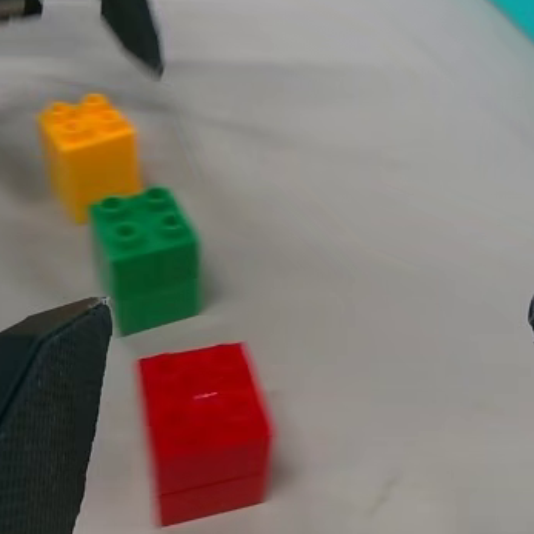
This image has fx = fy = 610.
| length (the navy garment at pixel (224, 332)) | Not in frame. |
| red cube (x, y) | (206, 430) |
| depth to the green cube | 195 mm. |
